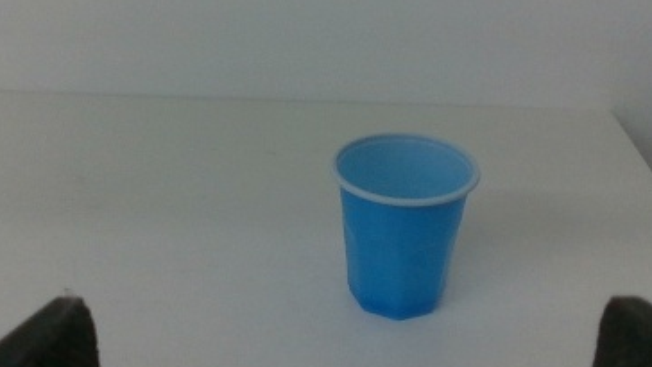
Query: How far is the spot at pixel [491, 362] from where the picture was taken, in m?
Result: Looks like 0.381 m.
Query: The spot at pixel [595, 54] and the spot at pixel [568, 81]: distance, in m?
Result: Just about 0.028 m.
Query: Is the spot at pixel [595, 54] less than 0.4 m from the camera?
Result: Nope.
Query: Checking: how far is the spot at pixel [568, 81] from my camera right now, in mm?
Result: 640 mm from the camera.
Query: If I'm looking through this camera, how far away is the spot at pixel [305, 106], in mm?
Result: Approximately 644 mm.
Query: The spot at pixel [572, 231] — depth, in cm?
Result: Estimated at 48.8 cm.
